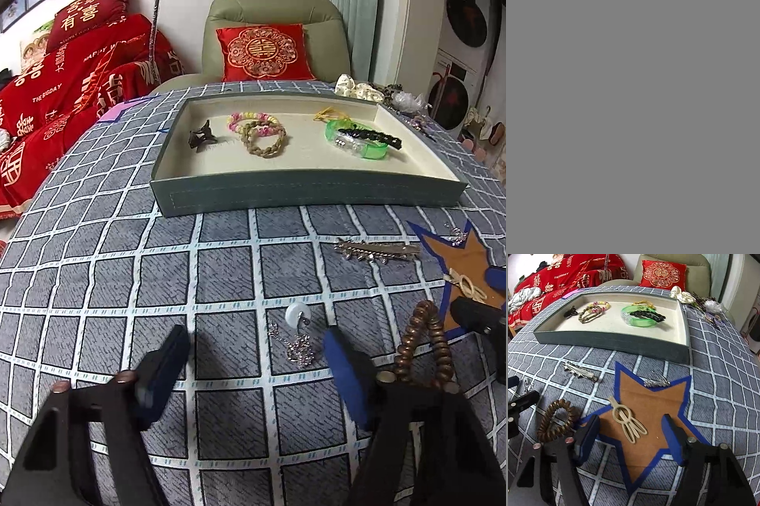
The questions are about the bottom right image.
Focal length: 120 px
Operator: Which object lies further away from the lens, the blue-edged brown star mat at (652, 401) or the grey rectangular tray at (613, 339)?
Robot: the grey rectangular tray
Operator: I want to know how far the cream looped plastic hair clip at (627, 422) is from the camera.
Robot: 11.7 centimetres
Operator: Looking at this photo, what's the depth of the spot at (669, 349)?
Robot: 14.8 centimetres
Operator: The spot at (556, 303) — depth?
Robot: 33.8 centimetres
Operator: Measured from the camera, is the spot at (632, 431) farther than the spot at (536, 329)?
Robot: no
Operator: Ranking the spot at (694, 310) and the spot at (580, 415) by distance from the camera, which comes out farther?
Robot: the spot at (694, 310)
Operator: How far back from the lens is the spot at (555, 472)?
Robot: 8.1 centimetres
